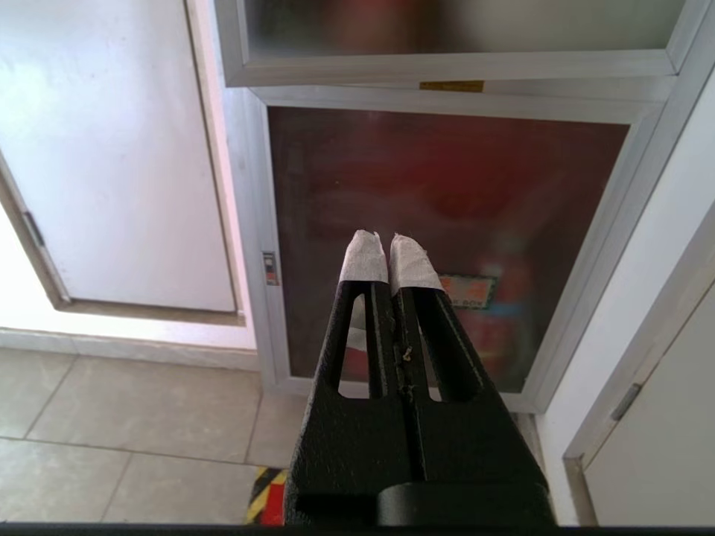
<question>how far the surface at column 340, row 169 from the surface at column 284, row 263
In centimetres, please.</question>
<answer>That's roughly 24.2 cm.</answer>
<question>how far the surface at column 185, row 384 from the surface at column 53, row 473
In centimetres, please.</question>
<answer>That's roughly 38.2 cm.</answer>
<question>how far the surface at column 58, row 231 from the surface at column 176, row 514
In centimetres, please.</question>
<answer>That's roughly 76.7 cm.</answer>
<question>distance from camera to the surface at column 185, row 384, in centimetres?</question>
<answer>Approximately 140.9 cm.</answer>
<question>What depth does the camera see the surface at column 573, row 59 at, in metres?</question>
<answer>0.677 m.</answer>
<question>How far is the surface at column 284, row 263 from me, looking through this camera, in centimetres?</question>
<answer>Looks like 95.6 cm.</answer>
